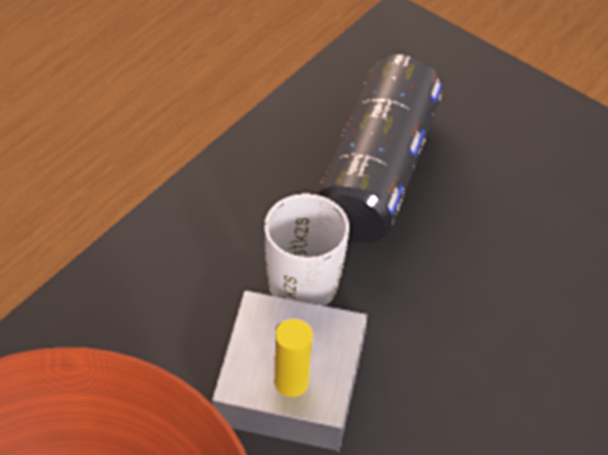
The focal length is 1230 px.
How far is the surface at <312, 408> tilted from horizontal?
about 0 deg
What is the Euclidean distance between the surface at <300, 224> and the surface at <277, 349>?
about 126 mm
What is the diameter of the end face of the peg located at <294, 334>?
about 21 mm
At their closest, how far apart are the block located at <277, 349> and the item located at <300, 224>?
about 9 mm
